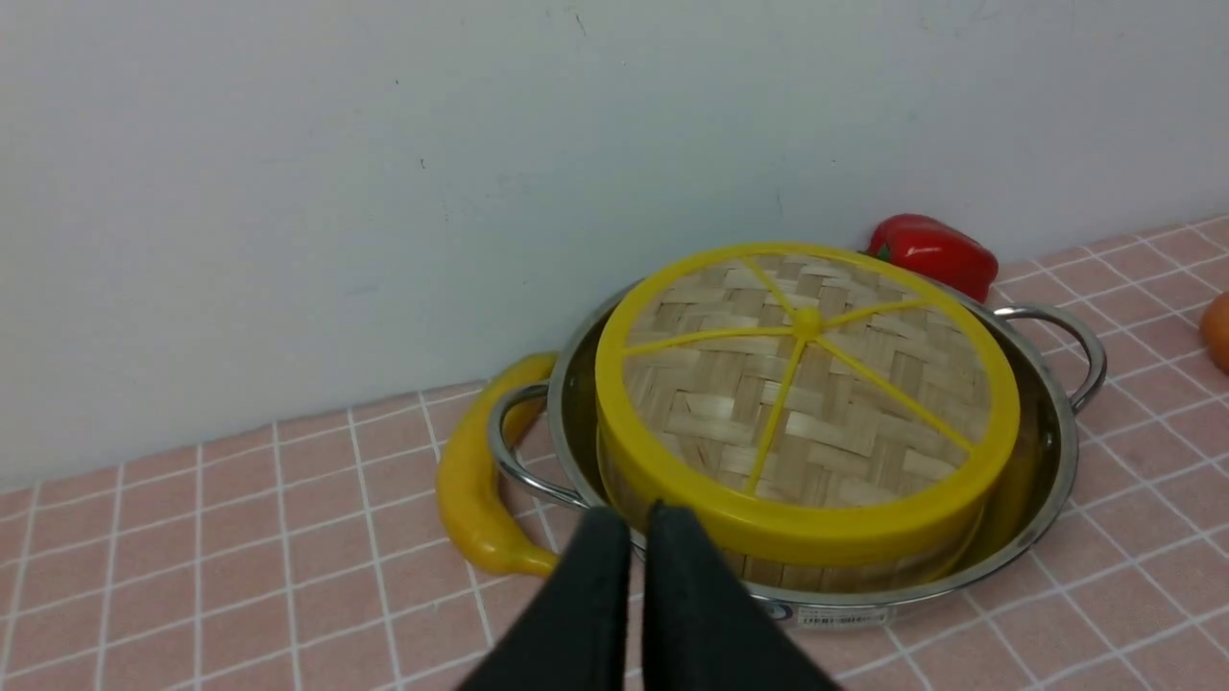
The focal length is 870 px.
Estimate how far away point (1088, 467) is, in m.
0.508
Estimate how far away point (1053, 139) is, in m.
0.620
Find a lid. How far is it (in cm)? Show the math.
Pixel: (808, 380)
Endpoints: (597, 381), (1013, 377)
Size in pixels = √((1013 - 597)² + (381 - 377)²) = 416 px
Actual size ≈ 21.0 cm
Depth = focal length × actual size / size in pixels = 870 × 21.0 / 416 = 43.9 cm
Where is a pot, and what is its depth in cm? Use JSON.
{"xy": [1039, 476], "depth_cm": 43.2}
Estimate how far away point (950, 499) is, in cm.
38.8
